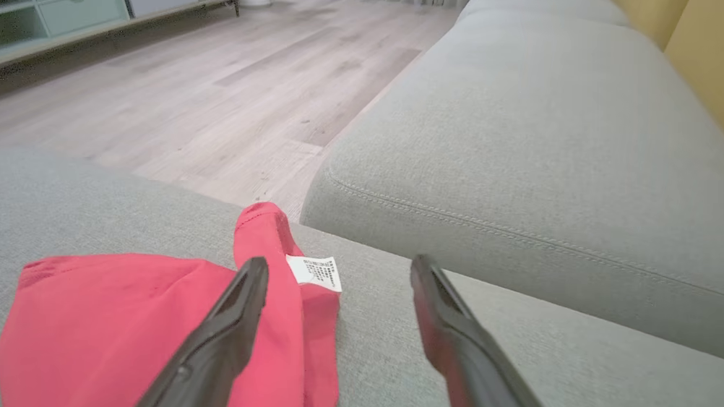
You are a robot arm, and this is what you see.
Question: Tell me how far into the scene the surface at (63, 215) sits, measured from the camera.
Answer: 30.1 centimeters.

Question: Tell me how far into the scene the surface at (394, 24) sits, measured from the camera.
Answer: 256.0 centimeters.

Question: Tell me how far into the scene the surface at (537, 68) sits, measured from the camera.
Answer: 67.7 centimeters.

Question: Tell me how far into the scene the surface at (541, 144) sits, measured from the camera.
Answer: 46.0 centimeters.

